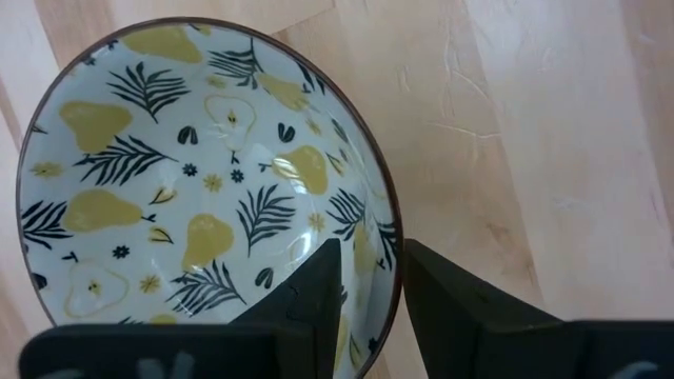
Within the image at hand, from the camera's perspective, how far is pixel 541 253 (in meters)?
0.125

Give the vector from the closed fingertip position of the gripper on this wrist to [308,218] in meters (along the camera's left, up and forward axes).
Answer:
(0.023, 0.008, 0.029)

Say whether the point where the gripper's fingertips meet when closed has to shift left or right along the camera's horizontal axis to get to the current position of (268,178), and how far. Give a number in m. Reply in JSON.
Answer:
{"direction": "left", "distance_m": 0.039}

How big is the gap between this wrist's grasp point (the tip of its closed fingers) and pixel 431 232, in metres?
0.035

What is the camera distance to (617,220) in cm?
11.8

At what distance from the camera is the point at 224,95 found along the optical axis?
0.118 m

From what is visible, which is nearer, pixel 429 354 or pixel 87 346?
pixel 87 346

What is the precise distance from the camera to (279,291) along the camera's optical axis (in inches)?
2.79

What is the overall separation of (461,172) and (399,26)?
2.27 inches

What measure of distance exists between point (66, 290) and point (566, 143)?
0.596 feet

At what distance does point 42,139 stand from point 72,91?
18mm

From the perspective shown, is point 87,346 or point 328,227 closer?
point 87,346

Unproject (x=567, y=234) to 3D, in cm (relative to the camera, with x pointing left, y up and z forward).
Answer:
(-8.3, -1.5, 12.2)

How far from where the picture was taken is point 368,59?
0.127 meters

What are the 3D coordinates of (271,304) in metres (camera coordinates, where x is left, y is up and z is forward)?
(0.013, -0.021, 0.065)

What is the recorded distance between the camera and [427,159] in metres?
0.129

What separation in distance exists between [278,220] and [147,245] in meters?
0.053

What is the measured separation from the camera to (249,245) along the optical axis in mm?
144

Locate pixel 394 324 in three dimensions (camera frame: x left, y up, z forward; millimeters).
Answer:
(-24, -56, 143)

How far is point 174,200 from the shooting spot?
13.8 centimetres

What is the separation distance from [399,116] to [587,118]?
0.063 m

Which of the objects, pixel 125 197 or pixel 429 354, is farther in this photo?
pixel 125 197

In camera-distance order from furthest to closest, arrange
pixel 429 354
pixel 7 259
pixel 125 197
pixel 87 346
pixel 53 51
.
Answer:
pixel 7 259 → pixel 53 51 → pixel 125 197 → pixel 429 354 → pixel 87 346

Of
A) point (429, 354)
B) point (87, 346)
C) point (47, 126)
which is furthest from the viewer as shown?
point (47, 126)

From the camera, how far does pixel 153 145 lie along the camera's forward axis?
0.127m

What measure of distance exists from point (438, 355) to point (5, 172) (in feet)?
0.745

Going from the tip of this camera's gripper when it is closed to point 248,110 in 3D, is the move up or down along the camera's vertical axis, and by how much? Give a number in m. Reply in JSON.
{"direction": "up", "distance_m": 0.048}
